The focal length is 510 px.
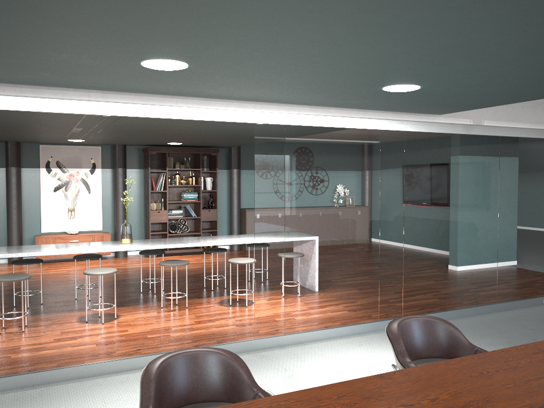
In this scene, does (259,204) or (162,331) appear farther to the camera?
(162,331)

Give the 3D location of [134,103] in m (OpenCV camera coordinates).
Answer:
(-1.00, -0.73, 3.70)

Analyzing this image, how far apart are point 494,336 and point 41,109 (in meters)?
4.17

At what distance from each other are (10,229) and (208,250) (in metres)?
4.04

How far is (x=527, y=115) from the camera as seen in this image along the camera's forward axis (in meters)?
5.37

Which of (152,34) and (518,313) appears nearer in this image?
(152,34)

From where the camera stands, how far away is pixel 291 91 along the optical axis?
352 centimetres

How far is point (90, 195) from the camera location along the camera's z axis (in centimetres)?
913

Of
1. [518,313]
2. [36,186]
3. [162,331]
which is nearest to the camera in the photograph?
[162,331]

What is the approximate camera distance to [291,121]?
4.26 m

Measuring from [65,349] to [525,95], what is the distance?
4143mm

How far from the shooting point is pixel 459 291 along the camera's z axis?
518cm

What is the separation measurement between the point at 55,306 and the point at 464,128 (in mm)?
4792

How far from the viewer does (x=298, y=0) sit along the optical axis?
1.73 m

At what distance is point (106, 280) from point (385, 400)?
6155 mm

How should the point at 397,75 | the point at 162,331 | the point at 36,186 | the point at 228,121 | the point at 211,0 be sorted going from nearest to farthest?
the point at 211,0
the point at 397,75
the point at 228,121
the point at 162,331
the point at 36,186

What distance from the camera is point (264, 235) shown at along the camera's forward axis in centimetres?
423

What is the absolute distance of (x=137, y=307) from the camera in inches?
223

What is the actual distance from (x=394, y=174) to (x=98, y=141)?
5438mm

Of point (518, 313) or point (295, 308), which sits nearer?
point (295, 308)

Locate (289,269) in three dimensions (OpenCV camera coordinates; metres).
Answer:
(0.15, 0.56, 4.33)

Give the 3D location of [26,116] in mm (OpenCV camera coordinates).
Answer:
(-2399, -857, 4985)

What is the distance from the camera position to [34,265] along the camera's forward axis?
329 inches
